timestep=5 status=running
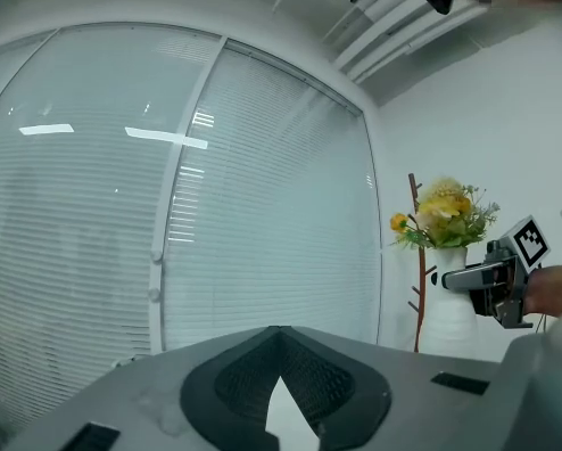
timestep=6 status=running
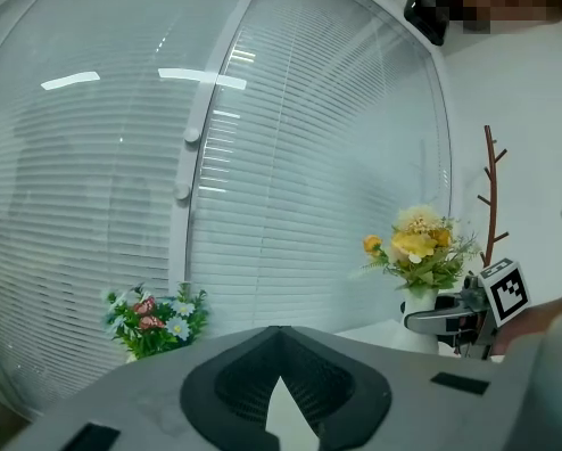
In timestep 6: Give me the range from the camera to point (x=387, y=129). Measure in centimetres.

I'd estimate 45.4 cm.

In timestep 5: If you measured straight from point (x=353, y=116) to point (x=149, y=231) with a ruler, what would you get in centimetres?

Looks like 125.0 cm.

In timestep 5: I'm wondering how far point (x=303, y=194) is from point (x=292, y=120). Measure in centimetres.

I'd say 34.7 cm.

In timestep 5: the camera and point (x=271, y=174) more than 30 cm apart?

Yes.

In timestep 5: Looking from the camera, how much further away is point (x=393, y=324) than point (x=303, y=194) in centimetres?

Close to 22.9 cm.

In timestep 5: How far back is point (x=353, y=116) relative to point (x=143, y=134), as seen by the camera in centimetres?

Roughly 60.0 cm farther from the camera.

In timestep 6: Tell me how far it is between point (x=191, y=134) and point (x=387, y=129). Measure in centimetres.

About 53.3 cm, straight-line.

